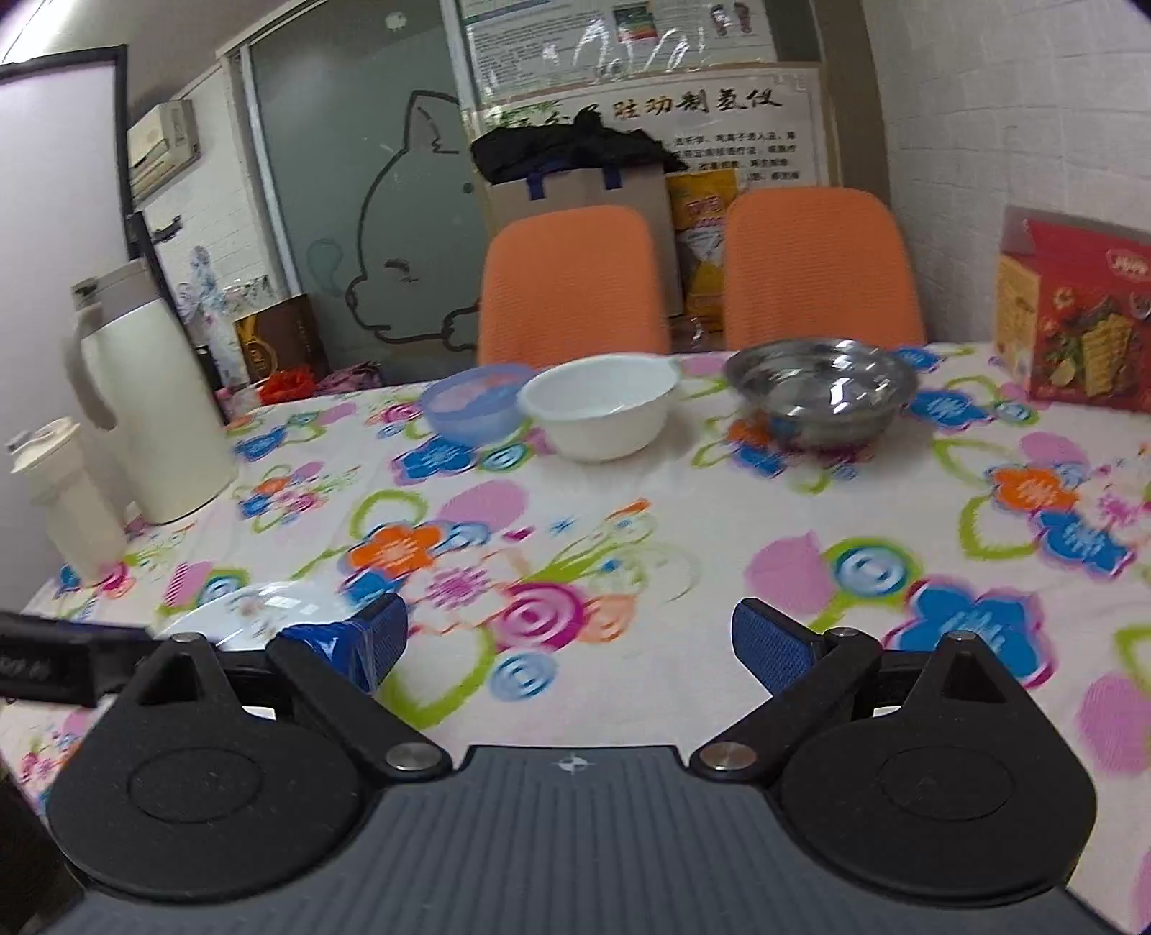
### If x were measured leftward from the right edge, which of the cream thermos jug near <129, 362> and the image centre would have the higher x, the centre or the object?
the object

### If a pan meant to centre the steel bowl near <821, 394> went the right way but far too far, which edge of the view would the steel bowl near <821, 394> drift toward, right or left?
left

